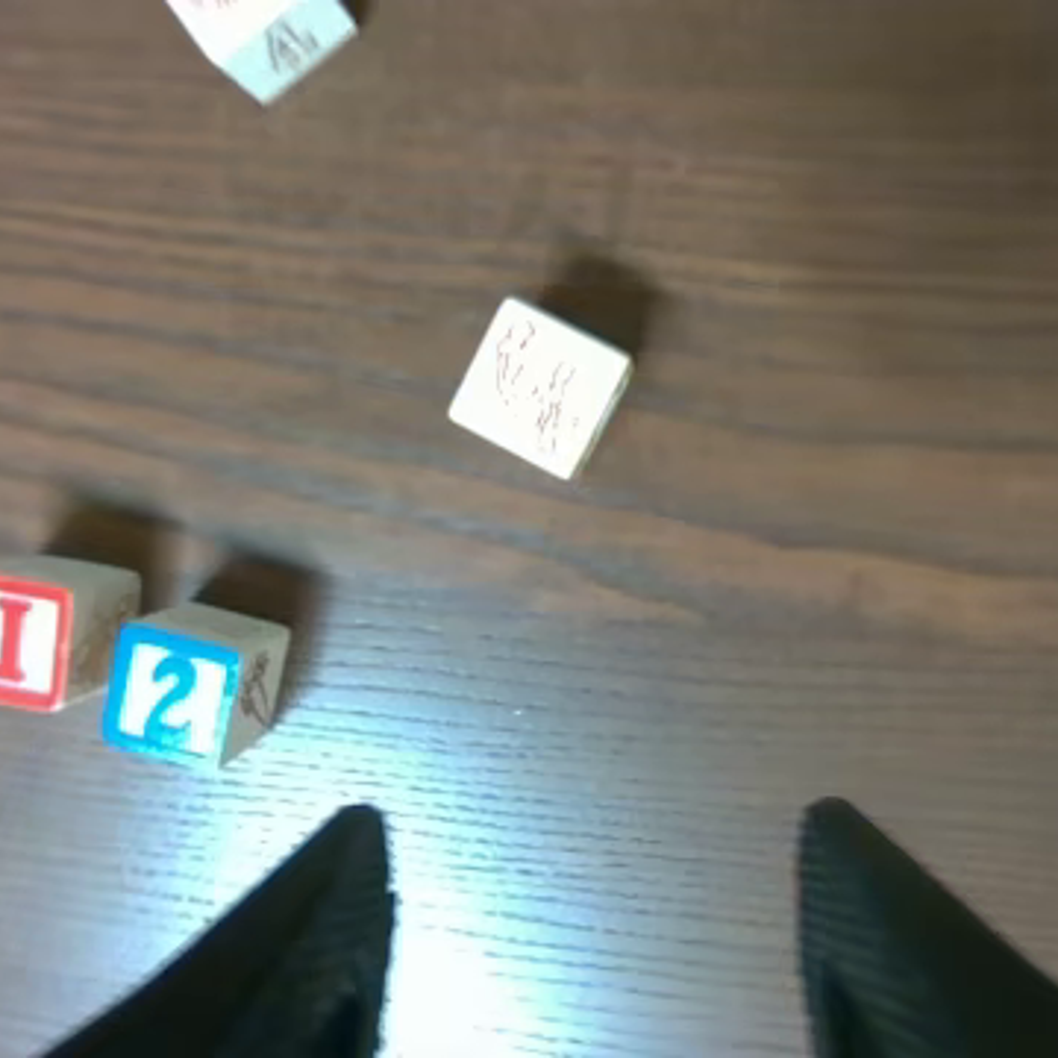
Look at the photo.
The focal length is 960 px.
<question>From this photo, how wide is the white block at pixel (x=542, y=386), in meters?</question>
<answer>0.031 meters</answer>
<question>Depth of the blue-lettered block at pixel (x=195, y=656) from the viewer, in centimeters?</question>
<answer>21.6 centimeters</answer>
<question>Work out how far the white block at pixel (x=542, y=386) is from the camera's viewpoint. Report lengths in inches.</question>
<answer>8.1 inches</answer>
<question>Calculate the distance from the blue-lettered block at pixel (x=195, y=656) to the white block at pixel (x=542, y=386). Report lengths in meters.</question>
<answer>0.100 meters</answer>
